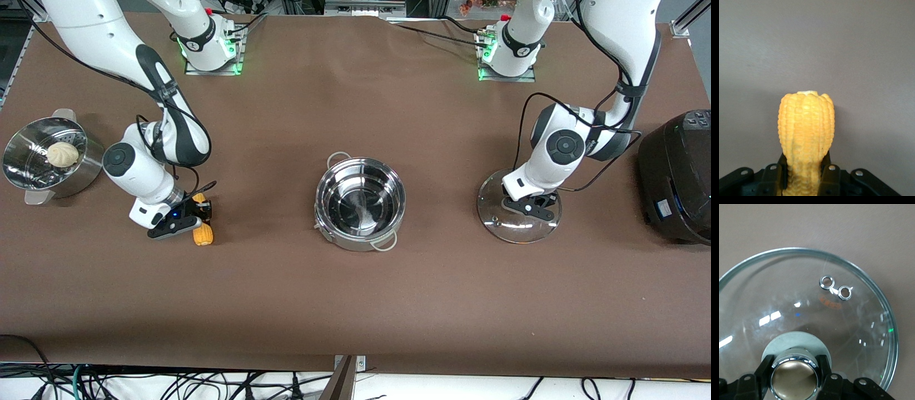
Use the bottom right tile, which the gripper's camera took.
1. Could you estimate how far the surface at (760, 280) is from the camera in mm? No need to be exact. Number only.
182
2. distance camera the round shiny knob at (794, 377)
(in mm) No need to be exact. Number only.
121
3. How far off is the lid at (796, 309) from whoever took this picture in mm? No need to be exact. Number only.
183
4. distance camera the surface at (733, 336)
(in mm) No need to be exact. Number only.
192
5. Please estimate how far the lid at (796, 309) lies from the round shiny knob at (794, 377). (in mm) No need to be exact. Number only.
80
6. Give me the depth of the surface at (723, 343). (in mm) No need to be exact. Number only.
193
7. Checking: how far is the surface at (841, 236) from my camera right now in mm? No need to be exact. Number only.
185
